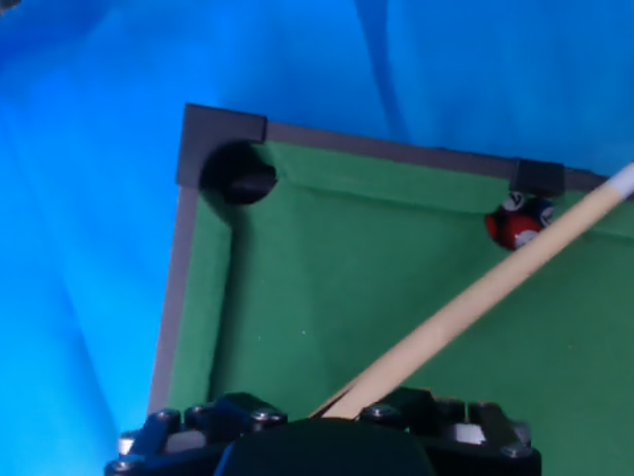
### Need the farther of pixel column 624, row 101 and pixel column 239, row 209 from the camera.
pixel column 624, row 101

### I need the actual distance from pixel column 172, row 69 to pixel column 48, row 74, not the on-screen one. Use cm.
7.0 centimetres

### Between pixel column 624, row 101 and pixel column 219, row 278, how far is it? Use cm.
26.0 centimetres

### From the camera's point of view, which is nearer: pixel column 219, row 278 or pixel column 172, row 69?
pixel column 219, row 278

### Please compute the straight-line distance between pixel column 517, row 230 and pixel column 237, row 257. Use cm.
15.7 centimetres

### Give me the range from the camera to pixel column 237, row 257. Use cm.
30.8 centimetres

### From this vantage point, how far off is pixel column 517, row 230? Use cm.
33.4 centimetres

